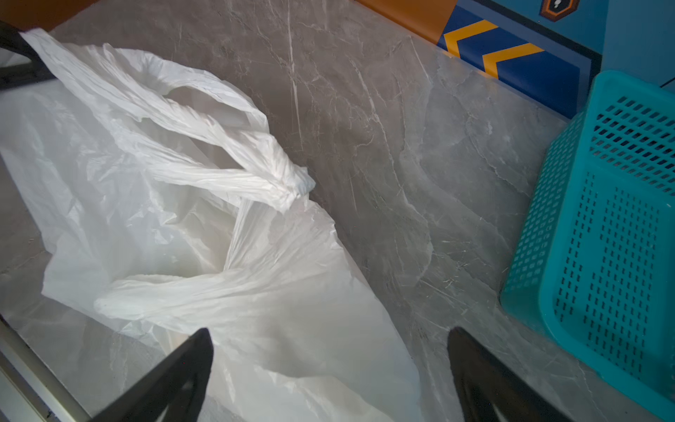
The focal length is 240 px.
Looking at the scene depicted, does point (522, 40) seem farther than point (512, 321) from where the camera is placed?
Yes

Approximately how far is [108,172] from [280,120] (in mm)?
243

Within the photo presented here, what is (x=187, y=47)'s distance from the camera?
42.4 cm

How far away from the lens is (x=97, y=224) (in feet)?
0.633

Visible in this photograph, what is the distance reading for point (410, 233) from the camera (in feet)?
1.104

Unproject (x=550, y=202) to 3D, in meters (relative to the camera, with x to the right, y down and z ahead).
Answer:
(0.274, -0.005, 0.294)

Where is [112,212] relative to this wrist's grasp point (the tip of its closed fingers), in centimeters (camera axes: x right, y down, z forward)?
(-17.9, -4.7, 9.8)

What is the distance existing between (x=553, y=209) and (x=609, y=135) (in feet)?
0.661

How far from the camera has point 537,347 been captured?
0.297 metres

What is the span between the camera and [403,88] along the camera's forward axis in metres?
0.422

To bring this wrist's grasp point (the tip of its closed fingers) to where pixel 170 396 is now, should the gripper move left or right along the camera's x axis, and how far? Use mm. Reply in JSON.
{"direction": "left", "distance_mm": 48}

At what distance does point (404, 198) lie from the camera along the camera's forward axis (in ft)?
1.160

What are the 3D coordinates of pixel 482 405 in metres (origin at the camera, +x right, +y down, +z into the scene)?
(0.052, 0.063, 0.080)

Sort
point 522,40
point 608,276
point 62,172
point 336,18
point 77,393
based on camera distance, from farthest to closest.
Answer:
1. point 336,18
2. point 522,40
3. point 608,276
4. point 77,393
5. point 62,172

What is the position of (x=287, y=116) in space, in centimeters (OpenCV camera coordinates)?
(-7.1, -13.8, 38.8)

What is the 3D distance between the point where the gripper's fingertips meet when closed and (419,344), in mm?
249

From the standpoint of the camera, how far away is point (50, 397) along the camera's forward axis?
0.257m

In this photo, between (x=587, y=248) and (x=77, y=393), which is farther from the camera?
(x=587, y=248)

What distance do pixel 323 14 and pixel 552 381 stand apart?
25.58 inches

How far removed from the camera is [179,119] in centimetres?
15.6

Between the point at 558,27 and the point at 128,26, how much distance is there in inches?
28.80

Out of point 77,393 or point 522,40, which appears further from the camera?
point 522,40

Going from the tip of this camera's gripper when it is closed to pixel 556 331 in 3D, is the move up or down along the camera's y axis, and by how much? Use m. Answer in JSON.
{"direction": "down", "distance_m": 0.049}

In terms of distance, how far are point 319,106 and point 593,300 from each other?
46.9 cm

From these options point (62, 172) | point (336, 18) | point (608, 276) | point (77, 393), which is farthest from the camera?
point (336, 18)

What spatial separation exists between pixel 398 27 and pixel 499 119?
0.836 feet

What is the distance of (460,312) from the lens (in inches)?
12.04
